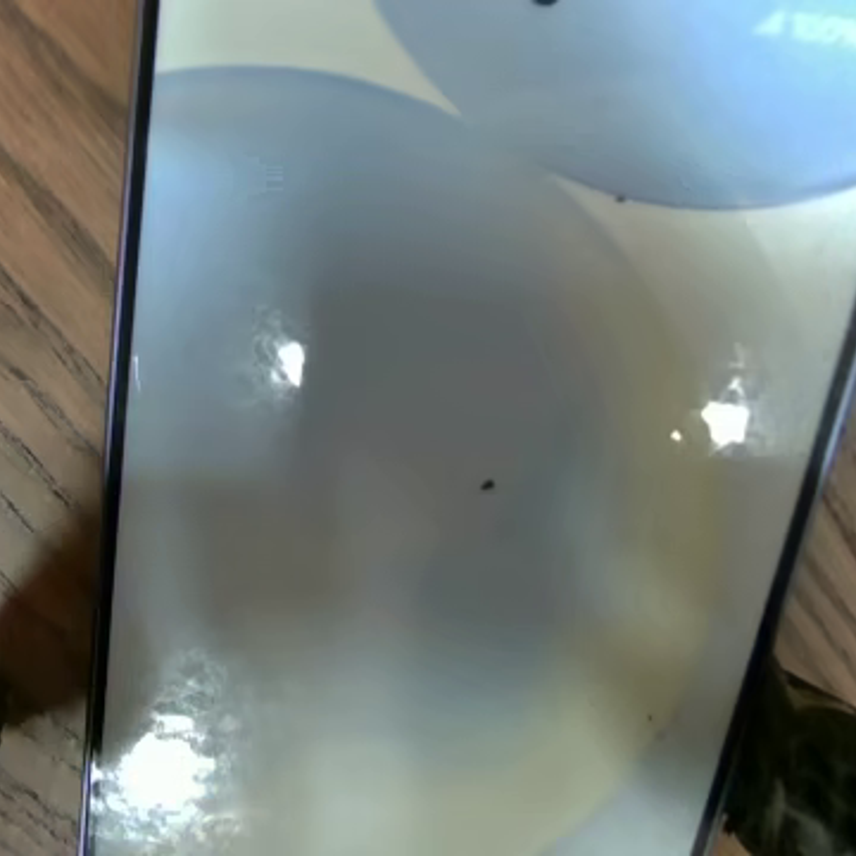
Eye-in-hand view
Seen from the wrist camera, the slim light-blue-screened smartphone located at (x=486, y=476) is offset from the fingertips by 1.4 centimeters to the right.
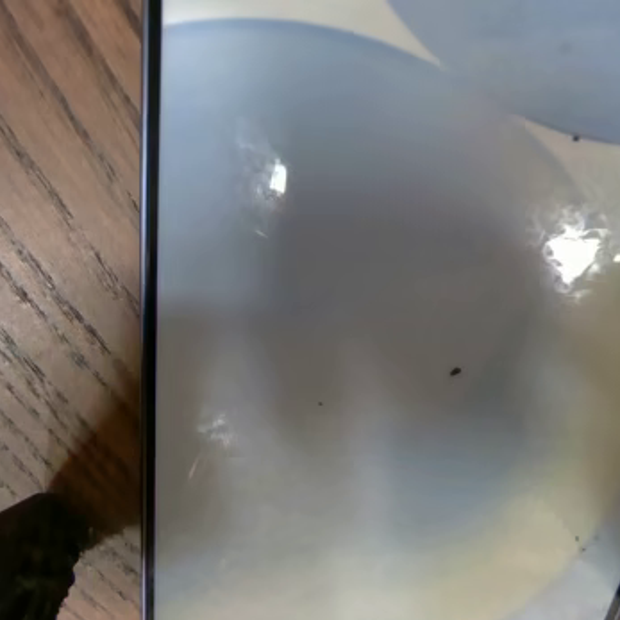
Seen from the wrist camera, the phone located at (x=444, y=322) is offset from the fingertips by 1.3 centimeters to the right.
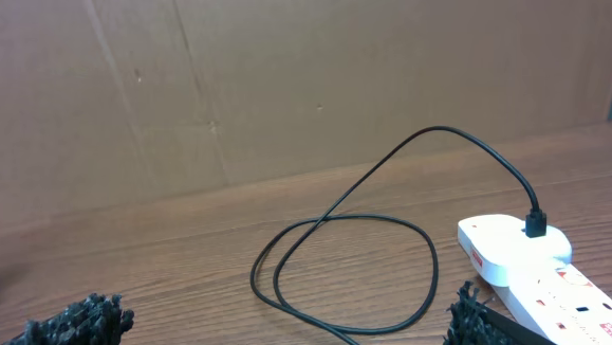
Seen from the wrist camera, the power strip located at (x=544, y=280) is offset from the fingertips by 20.8 centimeters to the right.
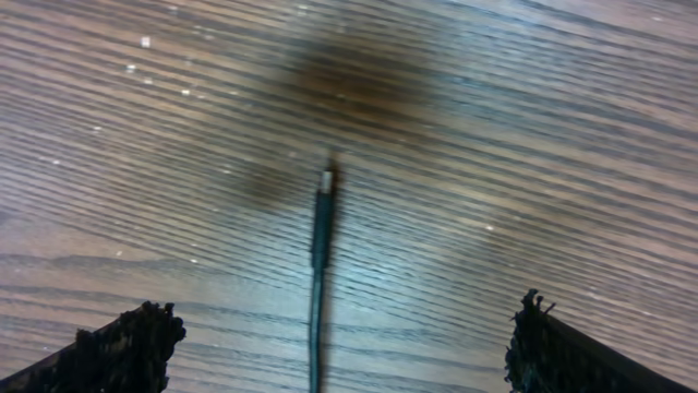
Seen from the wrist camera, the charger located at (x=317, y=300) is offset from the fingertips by 1.1 centimeters to the left.
